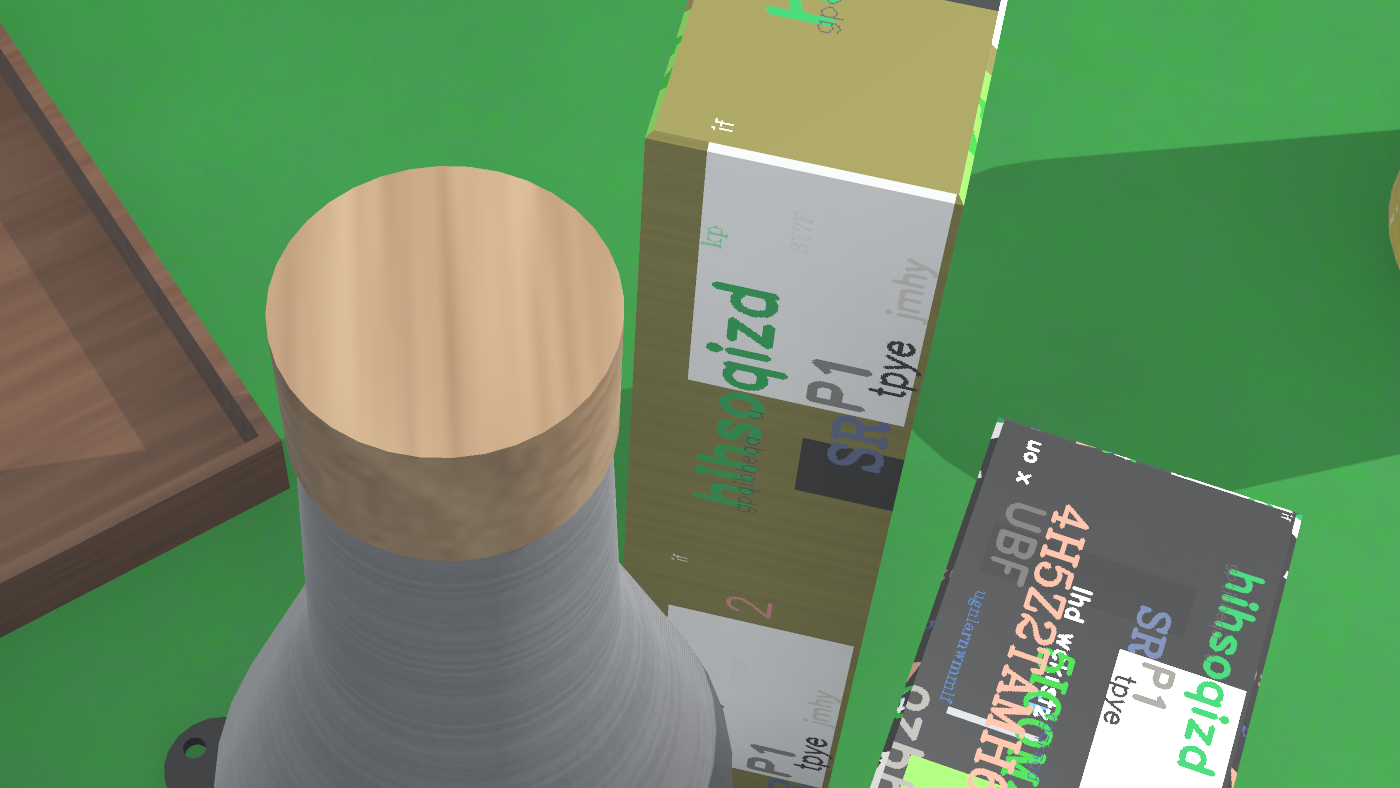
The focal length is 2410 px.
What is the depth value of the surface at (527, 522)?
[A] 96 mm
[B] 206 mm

[B]

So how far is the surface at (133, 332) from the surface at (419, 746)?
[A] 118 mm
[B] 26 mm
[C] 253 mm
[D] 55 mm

[C]

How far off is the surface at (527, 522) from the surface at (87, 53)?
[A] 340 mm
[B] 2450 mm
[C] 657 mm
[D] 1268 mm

[A]

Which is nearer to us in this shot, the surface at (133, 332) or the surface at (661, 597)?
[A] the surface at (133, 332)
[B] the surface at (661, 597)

[B]

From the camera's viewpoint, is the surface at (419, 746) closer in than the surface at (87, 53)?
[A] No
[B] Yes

[B]

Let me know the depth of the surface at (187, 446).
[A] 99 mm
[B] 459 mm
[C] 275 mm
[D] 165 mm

[B]

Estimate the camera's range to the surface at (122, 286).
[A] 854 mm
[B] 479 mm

[B]

